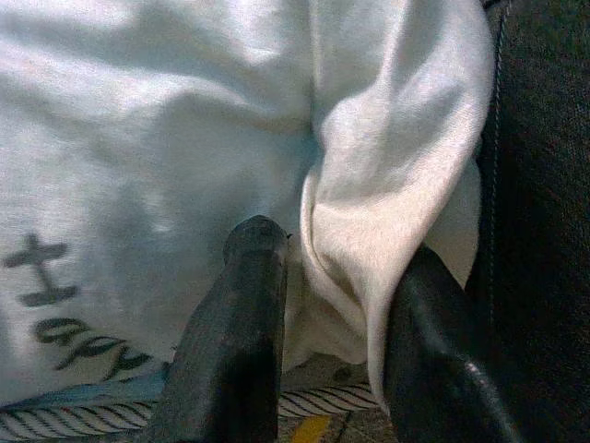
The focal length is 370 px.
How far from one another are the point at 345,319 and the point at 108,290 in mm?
60

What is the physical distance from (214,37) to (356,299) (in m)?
0.068

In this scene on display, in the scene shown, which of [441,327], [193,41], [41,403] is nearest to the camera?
[441,327]

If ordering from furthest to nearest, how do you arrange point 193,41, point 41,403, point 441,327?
point 41,403
point 193,41
point 441,327

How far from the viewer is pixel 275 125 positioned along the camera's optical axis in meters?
0.095

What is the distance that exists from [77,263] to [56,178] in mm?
21

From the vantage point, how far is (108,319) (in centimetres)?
9.8

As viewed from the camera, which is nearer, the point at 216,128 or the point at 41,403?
the point at 216,128

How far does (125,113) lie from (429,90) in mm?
66

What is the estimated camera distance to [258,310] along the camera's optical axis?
0.207ft

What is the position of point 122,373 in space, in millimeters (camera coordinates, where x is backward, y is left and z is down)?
(-125, 58, 51)

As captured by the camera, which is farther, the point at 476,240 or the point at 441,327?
the point at 476,240

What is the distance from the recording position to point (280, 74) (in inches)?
3.49

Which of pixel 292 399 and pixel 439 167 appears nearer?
pixel 439 167

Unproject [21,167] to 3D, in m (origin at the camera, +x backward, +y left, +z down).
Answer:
(-0.087, 0.063, -0.012)

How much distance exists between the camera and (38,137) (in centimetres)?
8.6

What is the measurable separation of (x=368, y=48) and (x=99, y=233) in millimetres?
75

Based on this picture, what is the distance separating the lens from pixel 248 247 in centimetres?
8.0

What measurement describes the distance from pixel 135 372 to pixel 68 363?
2.1 cm

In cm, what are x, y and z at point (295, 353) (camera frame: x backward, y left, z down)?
(-12.3, 0.0, 4.4)

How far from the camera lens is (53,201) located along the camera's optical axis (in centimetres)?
8.8

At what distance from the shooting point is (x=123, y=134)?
0.084 m

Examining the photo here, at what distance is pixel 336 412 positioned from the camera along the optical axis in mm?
143
